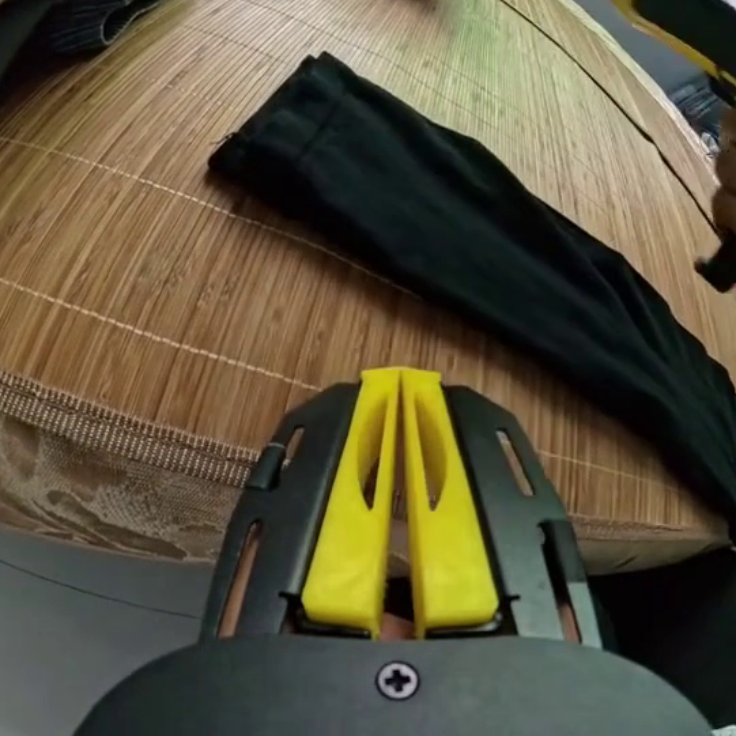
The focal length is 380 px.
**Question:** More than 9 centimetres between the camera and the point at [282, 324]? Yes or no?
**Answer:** yes

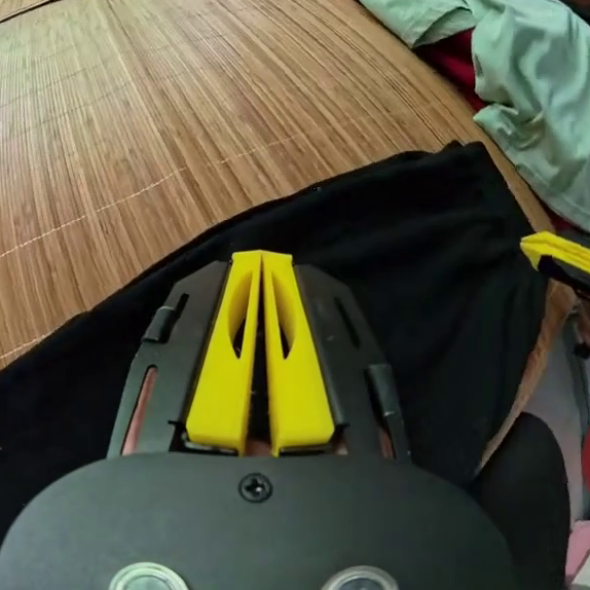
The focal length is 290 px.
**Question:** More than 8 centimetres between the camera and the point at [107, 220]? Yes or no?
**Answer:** yes

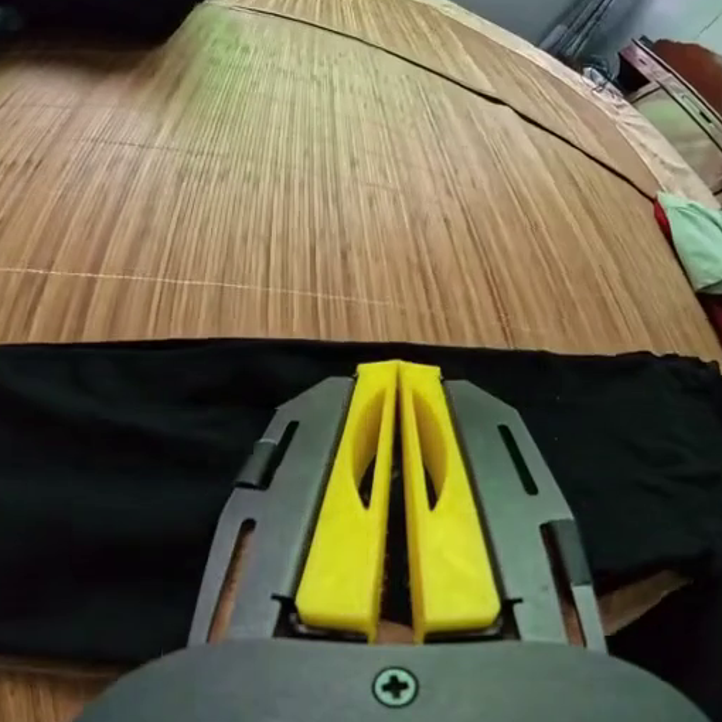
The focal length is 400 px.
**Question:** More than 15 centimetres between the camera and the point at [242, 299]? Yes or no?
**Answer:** yes

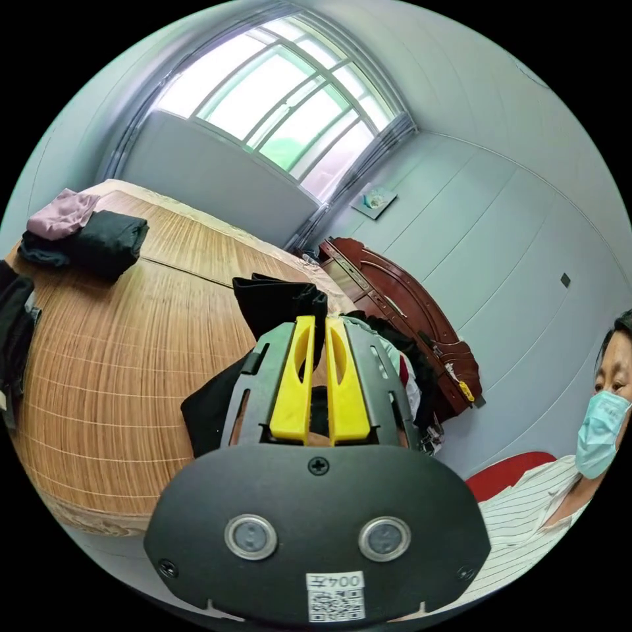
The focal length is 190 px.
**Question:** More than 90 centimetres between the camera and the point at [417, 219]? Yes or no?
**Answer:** yes

